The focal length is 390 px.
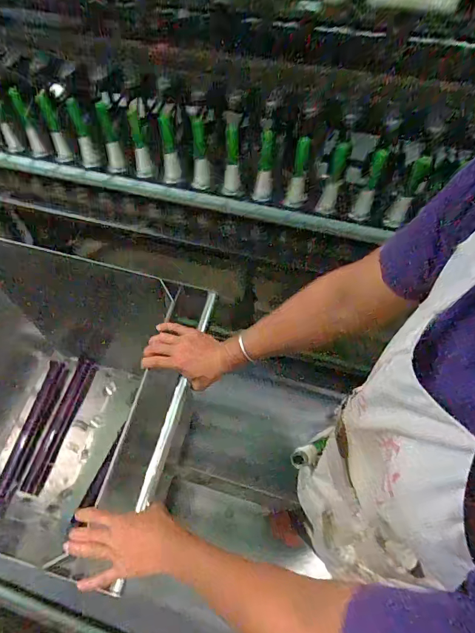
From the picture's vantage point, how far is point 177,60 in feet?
2.210

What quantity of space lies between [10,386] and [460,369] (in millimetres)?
1340

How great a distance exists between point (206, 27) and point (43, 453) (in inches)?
48.28

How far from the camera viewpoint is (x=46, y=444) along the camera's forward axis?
1.227 m

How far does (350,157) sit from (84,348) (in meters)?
1.005

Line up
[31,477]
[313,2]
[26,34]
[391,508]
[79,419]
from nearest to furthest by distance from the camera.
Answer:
[391,508] < [313,2] < [26,34] < [31,477] < [79,419]

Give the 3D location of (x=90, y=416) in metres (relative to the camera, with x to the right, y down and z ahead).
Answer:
(-0.511, 0.348, 1.290)

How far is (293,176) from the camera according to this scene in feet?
2.601

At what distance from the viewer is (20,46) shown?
830 mm

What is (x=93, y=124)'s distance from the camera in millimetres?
872

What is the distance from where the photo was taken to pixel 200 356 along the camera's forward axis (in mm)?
627

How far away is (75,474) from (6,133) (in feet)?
3.270

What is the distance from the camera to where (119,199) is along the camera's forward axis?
101.0cm

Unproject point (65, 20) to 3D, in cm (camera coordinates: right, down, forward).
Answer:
(-31.5, -53.5, 71.5)

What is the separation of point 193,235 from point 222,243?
0.100 meters

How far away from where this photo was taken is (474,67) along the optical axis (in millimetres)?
597

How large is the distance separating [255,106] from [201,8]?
0.614 ft

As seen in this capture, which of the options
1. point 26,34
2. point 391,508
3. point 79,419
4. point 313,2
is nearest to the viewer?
point 391,508

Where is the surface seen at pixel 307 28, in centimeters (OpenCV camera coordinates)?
(10.6, -44.1, 63.1)

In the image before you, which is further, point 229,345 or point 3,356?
point 3,356

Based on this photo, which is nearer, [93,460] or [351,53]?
[351,53]

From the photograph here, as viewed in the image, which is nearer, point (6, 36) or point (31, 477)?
point (6, 36)

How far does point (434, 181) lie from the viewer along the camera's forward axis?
2.381 feet
